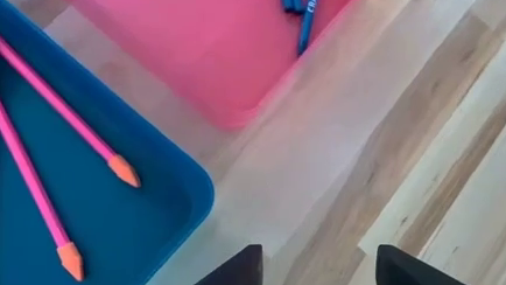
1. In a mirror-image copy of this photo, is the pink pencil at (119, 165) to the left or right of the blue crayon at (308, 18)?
right
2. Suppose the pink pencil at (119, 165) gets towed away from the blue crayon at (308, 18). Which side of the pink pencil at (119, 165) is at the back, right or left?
right
